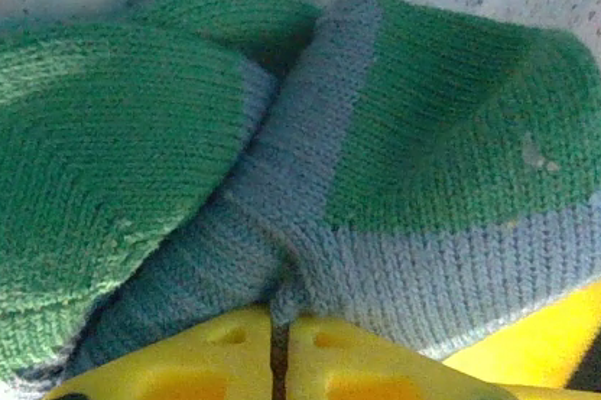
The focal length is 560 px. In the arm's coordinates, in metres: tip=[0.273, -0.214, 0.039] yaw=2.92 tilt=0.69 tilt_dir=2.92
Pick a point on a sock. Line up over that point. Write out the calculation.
Sock: pixel (425, 189)
Where the gripper would land: (183, 247)
Error right in the image ~ 0.016 m
Error up in the image ~ 0.030 m
Image right, in the arm's axes = (cos(yaw), sin(yaw)) = (cos(2.92), sin(2.92)) = (-0.976, 0.220)
Image up, in the arm's axes = (-sin(yaw), cos(yaw)) = (-0.220, -0.976)
Move = error right * image right + error up * image up = 0.016 * (-0.976, 0.220) + 0.030 * (-0.220, -0.976) = (-0.022, -0.026) m
Target = tip + move = (0.273, -0.214) + (-0.022, -0.026) = (0.251, -0.240) m
Length of the move = sqrt((-0.022)**2 + (-0.026)**2) = 0.034 m
Lined up already (within 0.02 m)? 0.034 >= 0.02, so no
